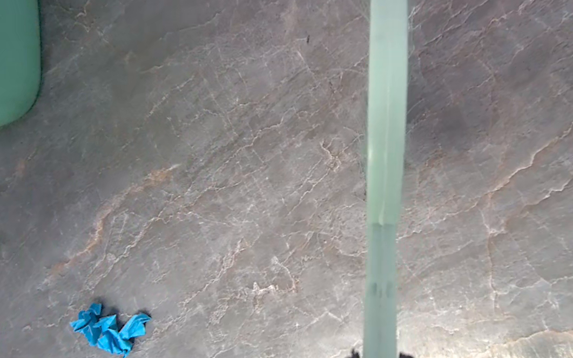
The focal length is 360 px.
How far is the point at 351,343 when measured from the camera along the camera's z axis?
0.817 ft

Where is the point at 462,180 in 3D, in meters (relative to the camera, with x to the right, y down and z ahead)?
(0.111, 0.001, 0.211)

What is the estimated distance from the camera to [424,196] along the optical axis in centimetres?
22.4

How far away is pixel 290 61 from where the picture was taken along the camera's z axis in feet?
0.899

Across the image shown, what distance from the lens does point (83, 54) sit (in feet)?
1.246

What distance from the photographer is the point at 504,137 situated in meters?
0.198

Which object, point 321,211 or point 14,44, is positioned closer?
point 321,211

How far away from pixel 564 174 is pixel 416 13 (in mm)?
134

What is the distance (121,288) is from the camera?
35.6 centimetres

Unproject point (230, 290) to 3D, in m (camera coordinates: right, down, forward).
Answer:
(-0.038, 0.080, 0.299)

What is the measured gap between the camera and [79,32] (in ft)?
1.259

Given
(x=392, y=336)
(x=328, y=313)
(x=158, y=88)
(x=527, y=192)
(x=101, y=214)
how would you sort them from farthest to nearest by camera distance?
(x=101, y=214) > (x=158, y=88) > (x=328, y=313) > (x=527, y=192) > (x=392, y=336)

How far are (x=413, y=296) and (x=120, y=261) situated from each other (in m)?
0.254

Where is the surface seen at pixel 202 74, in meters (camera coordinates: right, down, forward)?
(-0.061, -0.078, 0.313)

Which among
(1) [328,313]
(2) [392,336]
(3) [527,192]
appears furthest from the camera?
(1) [328,313]

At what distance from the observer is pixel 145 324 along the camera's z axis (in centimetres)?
34.2

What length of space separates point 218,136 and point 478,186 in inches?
7.81

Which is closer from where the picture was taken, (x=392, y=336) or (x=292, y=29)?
(x=392, y=336)

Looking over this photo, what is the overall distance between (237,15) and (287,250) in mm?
174

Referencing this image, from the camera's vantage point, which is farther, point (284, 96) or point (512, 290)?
point (284, 96)

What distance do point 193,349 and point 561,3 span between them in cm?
34.8

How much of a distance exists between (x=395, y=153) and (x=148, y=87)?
294 mm

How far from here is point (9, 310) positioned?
42.8 cm
